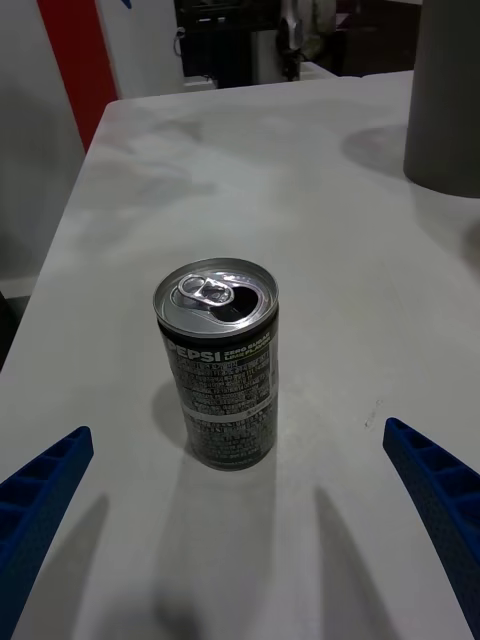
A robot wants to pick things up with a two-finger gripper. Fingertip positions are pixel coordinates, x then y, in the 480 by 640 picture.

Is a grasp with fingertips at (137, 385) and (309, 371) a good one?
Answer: Yes

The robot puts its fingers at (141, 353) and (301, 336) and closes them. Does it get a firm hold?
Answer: Yes

